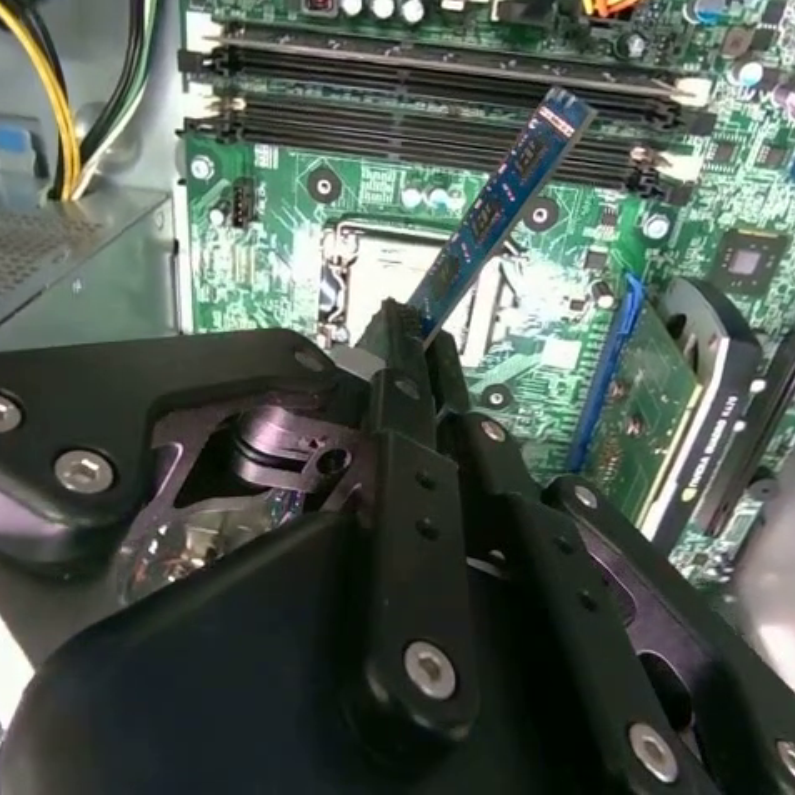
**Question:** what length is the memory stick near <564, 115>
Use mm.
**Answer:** 60

